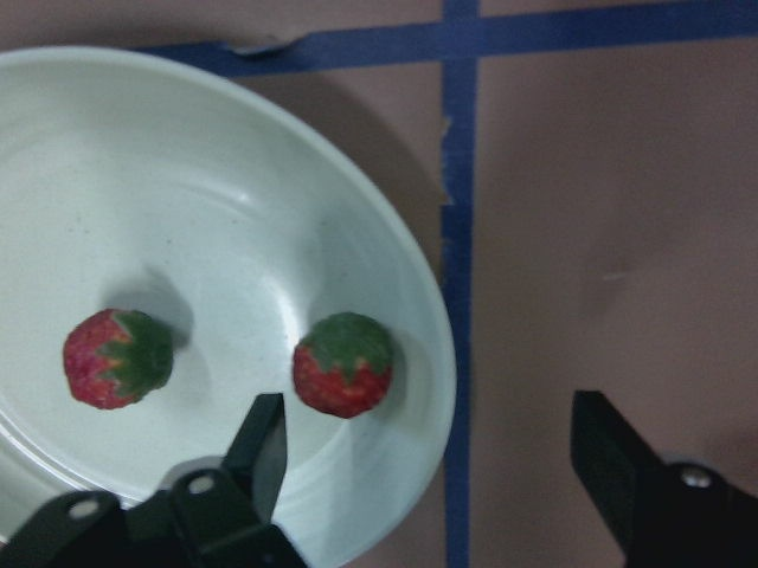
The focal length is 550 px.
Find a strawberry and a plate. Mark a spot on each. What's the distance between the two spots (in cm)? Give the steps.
Strawberry: at (116, 352), depth ≈ 16.4 cm
Plate: at (164, 194), depth ≈ 16.1 cm
Offset across the image ≈ 4.9 cm
Depth offset = 16.4 - 16.1 = 0.3 cm
Total distance = √(offset across the image² + depth offset²) = √(4.9² + 0.3²) = 4.9 cm
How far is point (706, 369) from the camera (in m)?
0.187
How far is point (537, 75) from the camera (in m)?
0.149
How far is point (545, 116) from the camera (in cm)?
15.3
